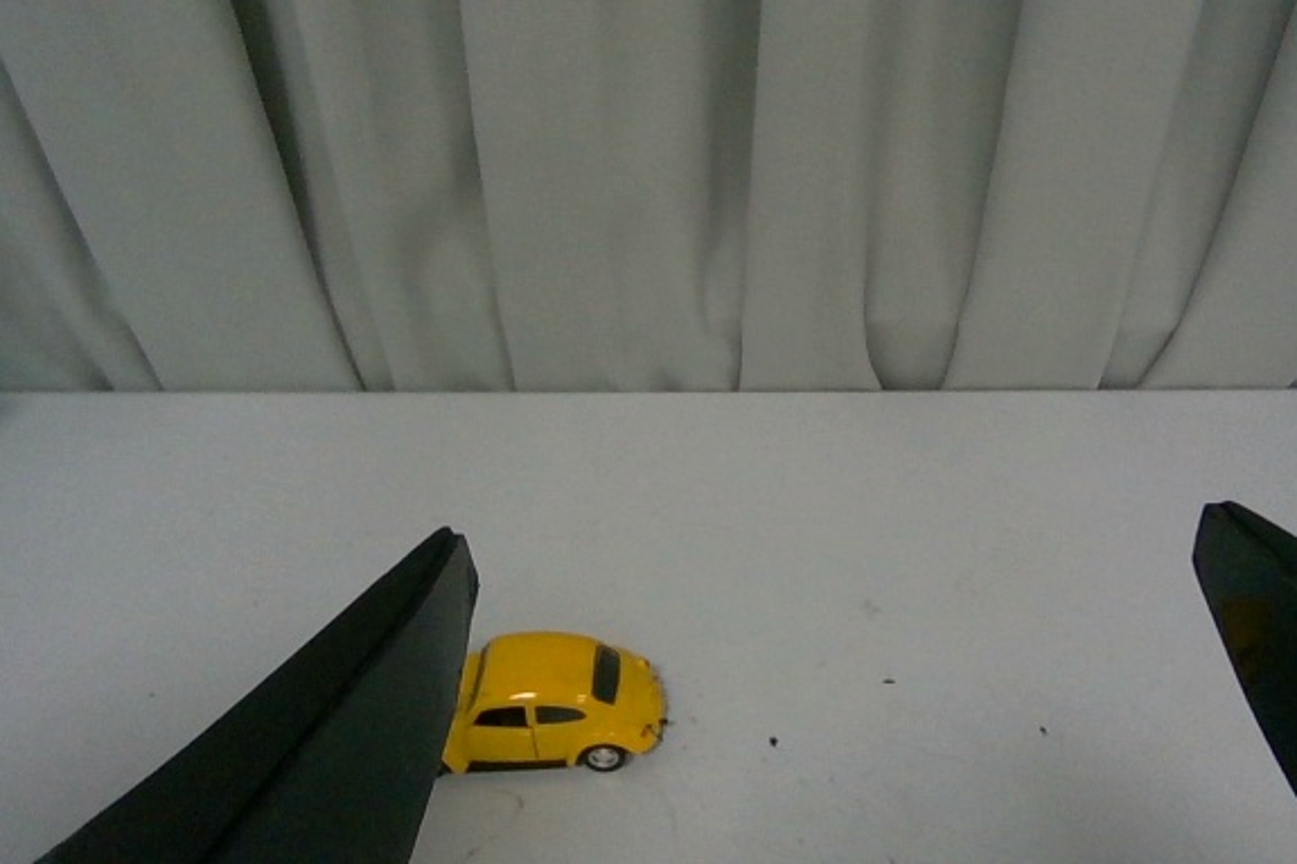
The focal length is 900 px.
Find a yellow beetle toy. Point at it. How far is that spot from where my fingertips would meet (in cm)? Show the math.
Where the fingertips would meet: at (793, 535), depth ≈ 10.0 cm
Yellow beetle toy: at (553, 698), depth ≈ 33.7 cm
Ahead = object depth - fingertip depth = 33.7 - 10.0 = 23.7 cm
Right of the fingertips ≈ -7.1 cm
Down from the fingertips ≈ 11.5 cm
Total distance = √(ahead² + right² + down²) = √(23.7² + (-7.1)² + 11.5²) = 27.3 cm
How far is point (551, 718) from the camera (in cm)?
33.7
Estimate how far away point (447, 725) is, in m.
0.10
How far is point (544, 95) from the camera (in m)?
0.44
